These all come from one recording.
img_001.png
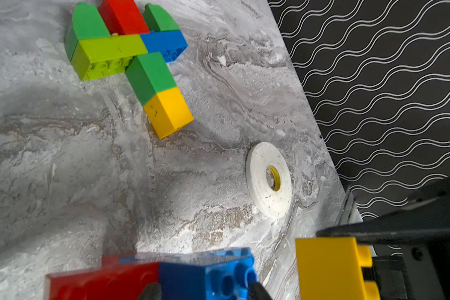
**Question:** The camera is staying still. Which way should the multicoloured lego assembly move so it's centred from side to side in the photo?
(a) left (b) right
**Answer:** (b)

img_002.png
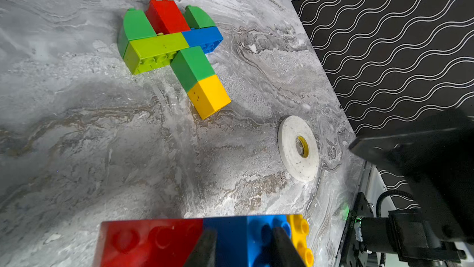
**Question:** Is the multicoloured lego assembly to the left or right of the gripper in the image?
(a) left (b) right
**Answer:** (a)

